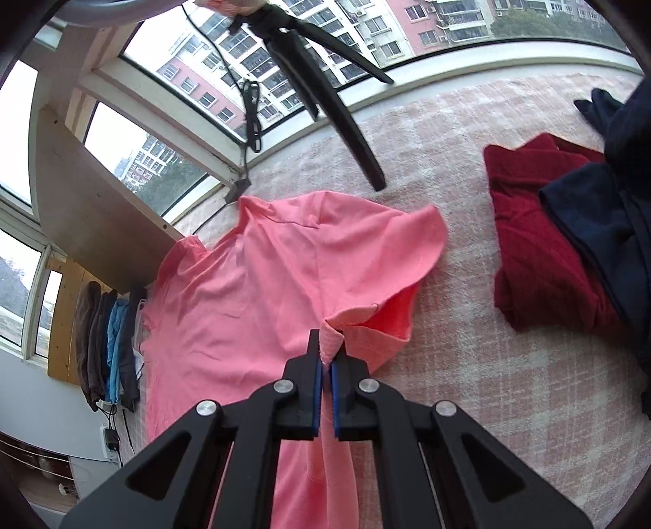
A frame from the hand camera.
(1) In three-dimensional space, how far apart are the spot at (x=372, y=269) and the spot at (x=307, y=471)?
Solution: Straight line: 162 millimetres.
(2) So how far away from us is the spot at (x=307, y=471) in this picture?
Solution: 144 millimetres, roughly.
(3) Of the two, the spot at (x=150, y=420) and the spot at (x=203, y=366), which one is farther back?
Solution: It's the spot at (x=150, y=420).
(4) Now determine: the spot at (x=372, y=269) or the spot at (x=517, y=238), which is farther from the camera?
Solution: The spot at (x=372, y=269) is further away.
